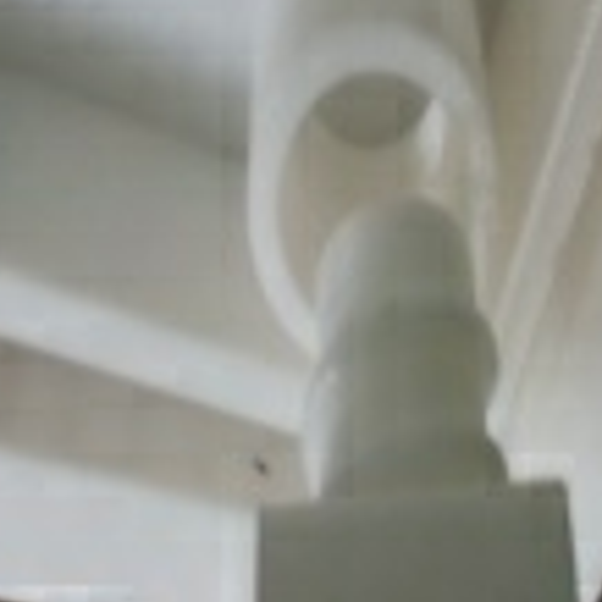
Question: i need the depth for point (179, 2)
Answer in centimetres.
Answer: 13.3 centimeters.

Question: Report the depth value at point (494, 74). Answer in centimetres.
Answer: 13.5 centimeters.

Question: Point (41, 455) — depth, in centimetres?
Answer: 13.1 centimeters.

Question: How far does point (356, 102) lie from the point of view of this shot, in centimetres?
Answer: 13.4 centimeters.

